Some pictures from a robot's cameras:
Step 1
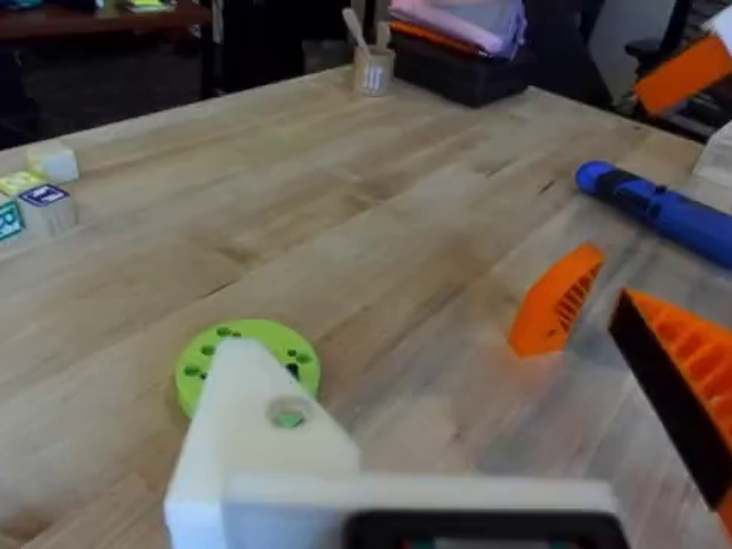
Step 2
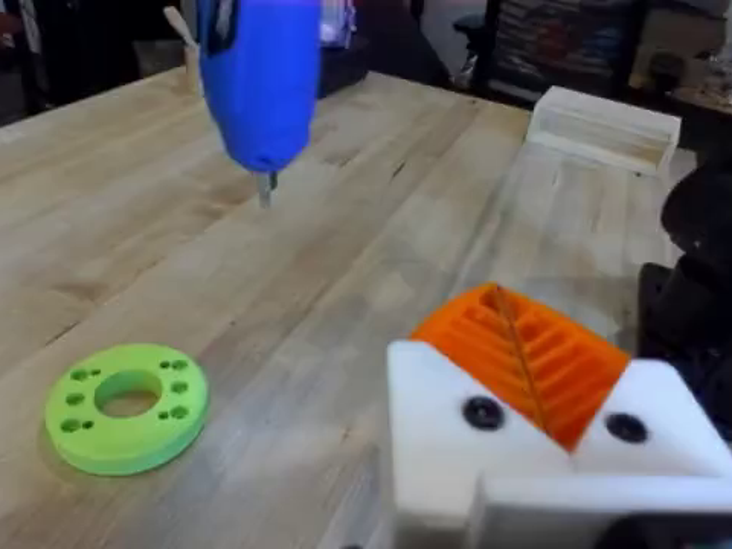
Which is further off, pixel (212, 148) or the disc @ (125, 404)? Pixel (212, 148).
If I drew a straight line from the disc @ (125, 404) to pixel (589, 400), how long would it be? 30.2cm.
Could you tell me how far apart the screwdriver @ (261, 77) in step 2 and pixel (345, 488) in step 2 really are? 22.5cm.
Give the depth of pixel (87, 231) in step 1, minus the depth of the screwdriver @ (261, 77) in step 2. 27.5cm.
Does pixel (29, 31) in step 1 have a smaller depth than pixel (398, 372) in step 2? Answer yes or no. No.
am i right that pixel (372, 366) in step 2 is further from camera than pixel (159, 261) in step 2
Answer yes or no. No.
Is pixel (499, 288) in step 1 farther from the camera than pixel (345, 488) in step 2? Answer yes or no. Yes.
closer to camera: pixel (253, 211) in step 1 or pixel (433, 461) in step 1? Pixel (433, 461) in step 1.
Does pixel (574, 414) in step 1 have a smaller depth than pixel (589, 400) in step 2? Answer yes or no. No.
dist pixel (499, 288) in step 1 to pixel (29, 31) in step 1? 125.0cm.
